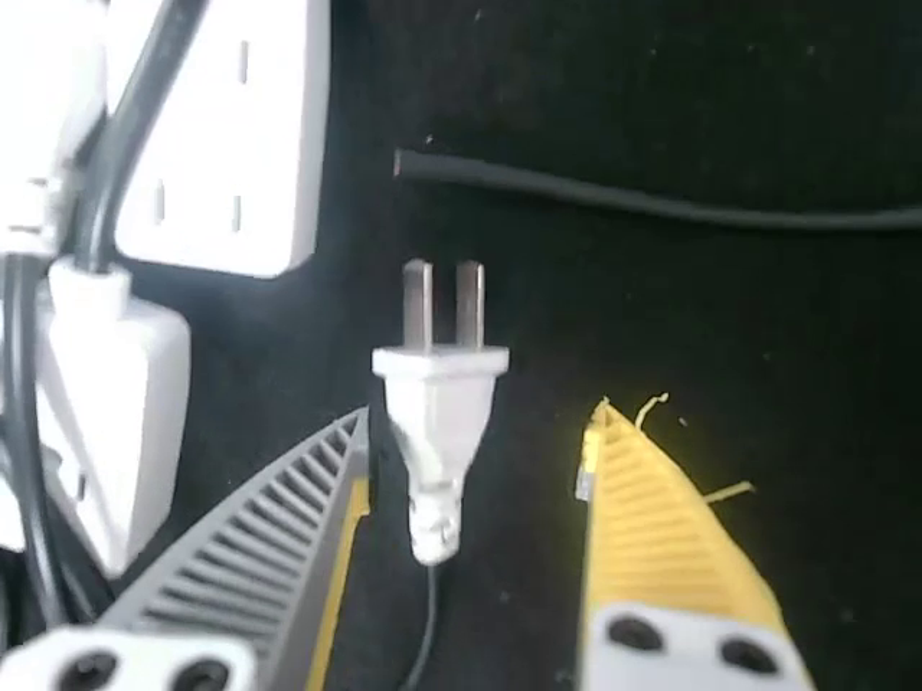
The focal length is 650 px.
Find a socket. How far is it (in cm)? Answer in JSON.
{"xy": [222, 197], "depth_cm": 10.3}
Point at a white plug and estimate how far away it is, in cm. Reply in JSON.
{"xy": [437, 385], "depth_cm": 10.9}
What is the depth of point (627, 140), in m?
0.12
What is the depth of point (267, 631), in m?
0.08
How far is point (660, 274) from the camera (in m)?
0.12
